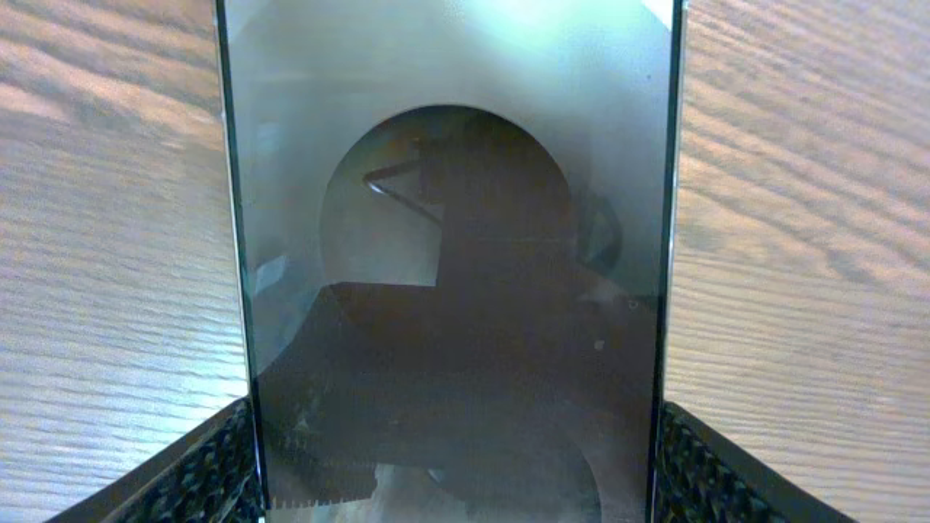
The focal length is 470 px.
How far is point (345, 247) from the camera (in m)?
0.084
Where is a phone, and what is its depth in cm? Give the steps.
Pixel: (454, 125)
Edges: (240, 261), (669, 261)
Size in pixels = 669 − 240 = 429 px
Physical size ≈ 7.6 cm
Distance from the camera = focal length × physical size / size in pixels = 470 × 7.6 / 429 = 8.3 cm
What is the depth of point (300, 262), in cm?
8.4
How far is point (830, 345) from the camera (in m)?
0.215
